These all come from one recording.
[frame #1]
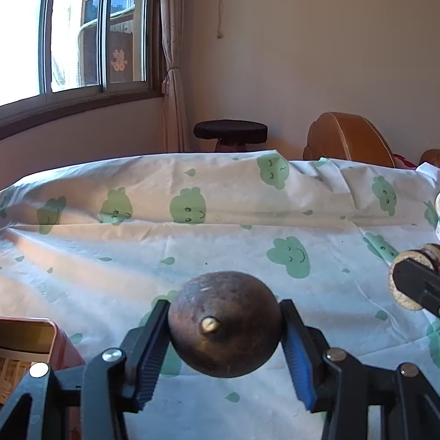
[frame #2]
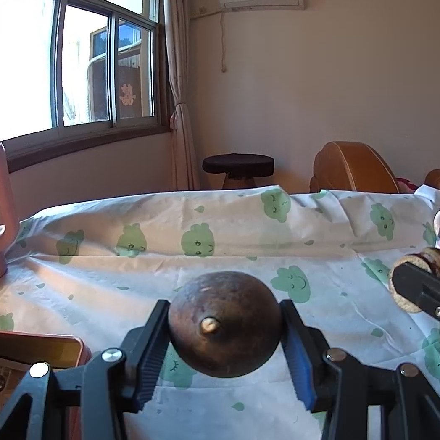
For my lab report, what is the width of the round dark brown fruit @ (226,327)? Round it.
2 in.
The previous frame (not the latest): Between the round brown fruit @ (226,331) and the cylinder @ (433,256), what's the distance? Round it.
4 in.
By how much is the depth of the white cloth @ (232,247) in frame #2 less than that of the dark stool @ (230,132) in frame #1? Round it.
58 in.
